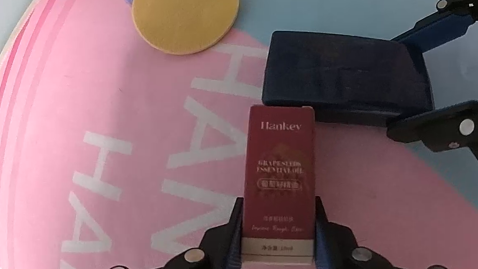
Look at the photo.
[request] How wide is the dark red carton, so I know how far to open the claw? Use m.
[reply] 0.028m.
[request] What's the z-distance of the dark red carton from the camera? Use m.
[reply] 0.100m.
